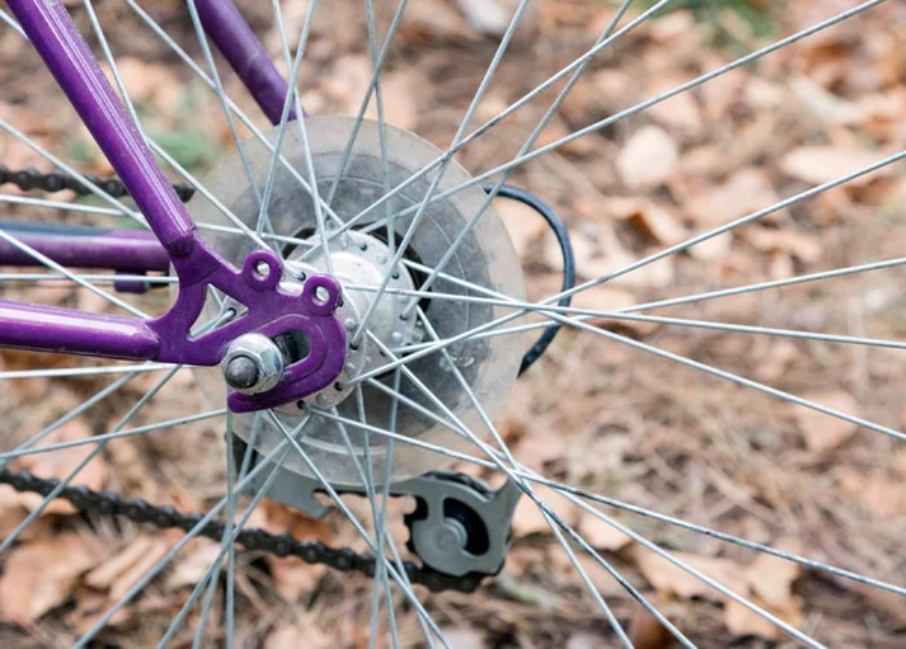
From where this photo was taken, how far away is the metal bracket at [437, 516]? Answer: The metal bracket at [437, 516] is at a depth of 654 millimetres.
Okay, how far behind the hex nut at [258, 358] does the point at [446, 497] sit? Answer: Depth-wise, the point at [446, 497] exceeds the hex nut at [258, 358] by 102 millimetres.
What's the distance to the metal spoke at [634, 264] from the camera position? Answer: Relative to the camera, the metal spoke at [634, 264] sits at a depth of 578 millimetres.
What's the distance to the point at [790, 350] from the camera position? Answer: Relative to the camera, the point at [790, 350] sits at a depth of 864 millimetres.
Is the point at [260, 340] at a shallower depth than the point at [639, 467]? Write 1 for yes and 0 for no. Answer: 1
